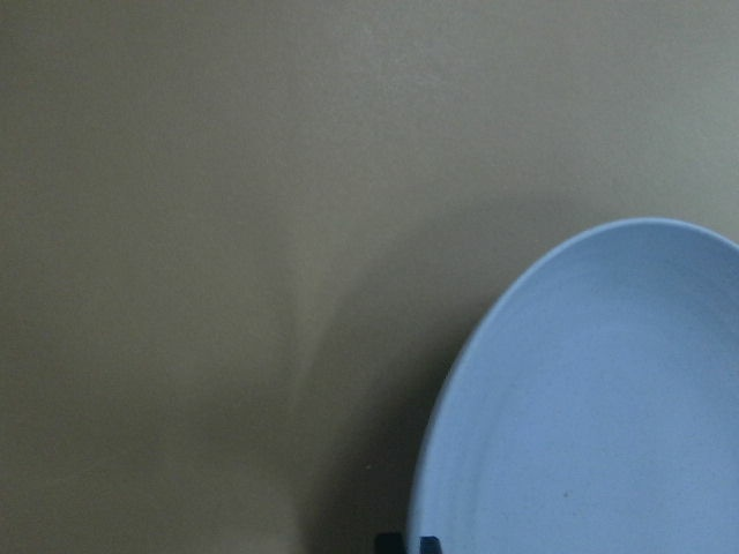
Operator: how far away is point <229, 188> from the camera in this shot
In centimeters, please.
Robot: 17.7 cm
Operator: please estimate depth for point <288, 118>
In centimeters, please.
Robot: 18.8 cm
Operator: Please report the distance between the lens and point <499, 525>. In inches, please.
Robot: 7.2 in
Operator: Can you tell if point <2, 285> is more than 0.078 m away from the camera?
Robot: yes
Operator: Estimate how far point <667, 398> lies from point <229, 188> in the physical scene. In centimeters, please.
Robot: 19.2 cm
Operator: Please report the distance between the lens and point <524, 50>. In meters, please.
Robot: 0.233 m
